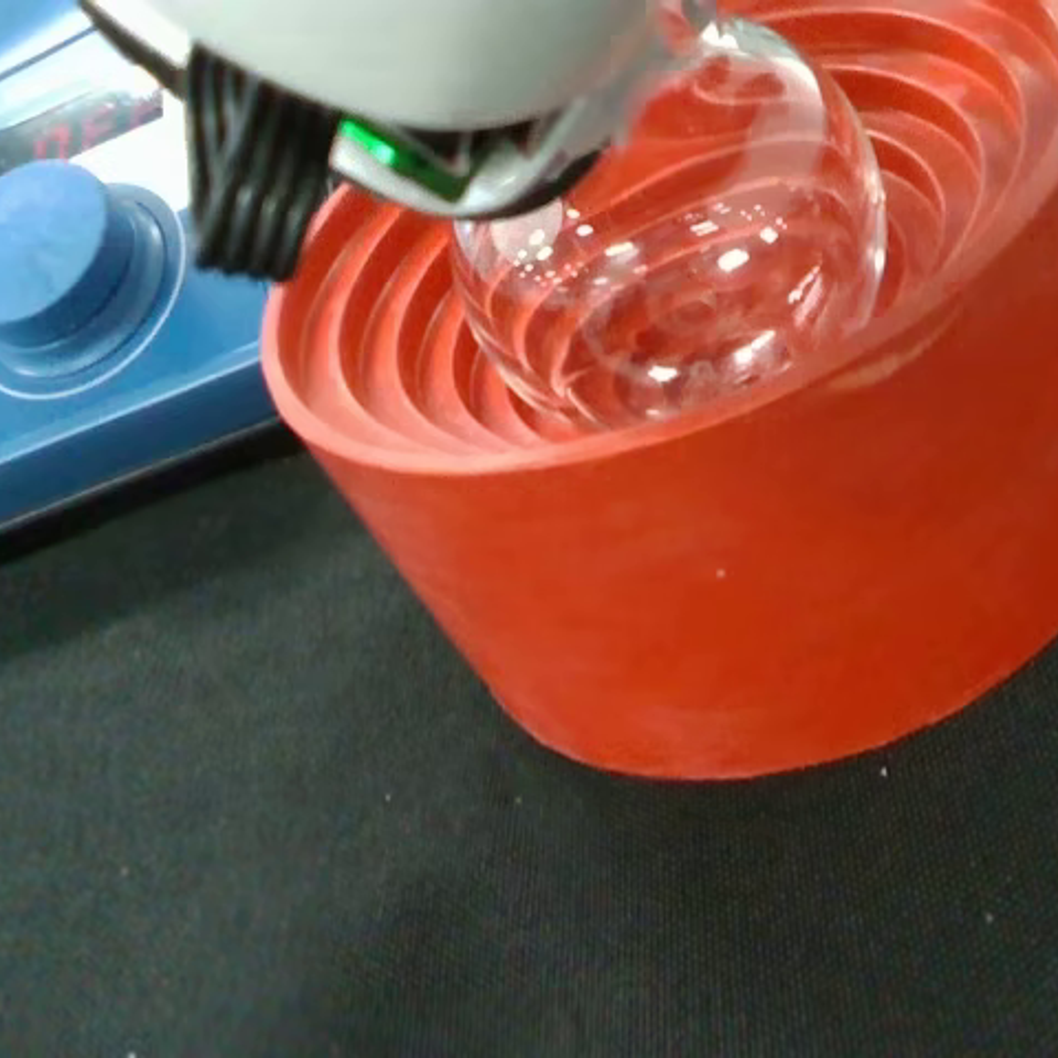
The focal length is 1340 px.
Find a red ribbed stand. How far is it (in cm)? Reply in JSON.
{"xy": [774, 578], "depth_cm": 12.6}
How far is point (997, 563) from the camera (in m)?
0.134
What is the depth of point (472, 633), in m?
0.147
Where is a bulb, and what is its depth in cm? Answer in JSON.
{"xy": [710, 263], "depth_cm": 14.6}
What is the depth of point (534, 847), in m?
0.152
